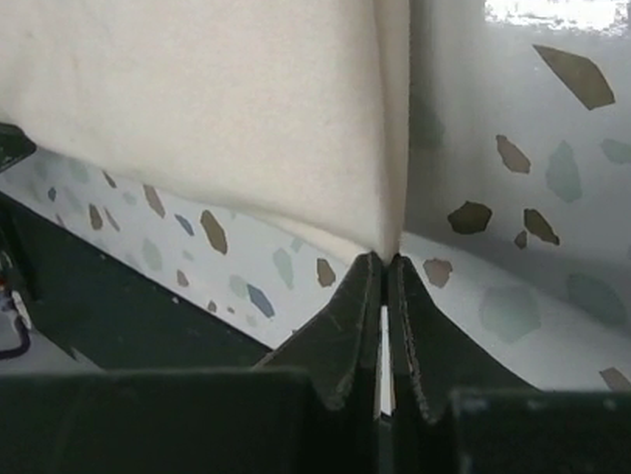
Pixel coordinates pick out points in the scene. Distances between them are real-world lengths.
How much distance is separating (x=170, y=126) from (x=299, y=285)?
0.070m

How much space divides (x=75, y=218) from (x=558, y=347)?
0.280m

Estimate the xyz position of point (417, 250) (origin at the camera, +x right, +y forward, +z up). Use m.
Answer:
(0.028, 0.168, -0.004)

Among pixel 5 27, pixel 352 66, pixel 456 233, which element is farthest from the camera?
pixel 5 27

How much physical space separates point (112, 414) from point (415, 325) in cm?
6.8

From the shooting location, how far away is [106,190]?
0.302 m

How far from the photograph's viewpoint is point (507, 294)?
0.500 feet

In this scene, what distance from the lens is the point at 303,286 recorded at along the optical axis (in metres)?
0.219

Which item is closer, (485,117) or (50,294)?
(485,117)

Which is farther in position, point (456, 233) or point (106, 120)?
point (106, 120)

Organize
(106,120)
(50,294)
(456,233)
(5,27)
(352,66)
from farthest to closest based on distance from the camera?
(50,294) > (5,27) > (106,120) > (456,233) > (352,66)

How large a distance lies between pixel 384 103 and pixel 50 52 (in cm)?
15.3

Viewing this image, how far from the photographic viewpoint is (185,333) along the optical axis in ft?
1.022

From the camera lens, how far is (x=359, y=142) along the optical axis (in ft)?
0.444

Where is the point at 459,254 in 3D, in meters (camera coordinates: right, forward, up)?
(0.038, 0.157, -0.004)

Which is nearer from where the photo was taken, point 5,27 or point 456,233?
point 456,233

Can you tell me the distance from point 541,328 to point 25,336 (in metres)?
0.494

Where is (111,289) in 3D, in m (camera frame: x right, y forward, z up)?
(-0.112, 0.357, -0.029)

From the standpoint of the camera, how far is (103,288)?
1.201 ft

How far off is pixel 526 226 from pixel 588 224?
16mm

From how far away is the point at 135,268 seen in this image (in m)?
0.324

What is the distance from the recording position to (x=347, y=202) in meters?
0.147

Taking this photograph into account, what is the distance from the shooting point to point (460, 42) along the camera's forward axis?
12.6 centimetres
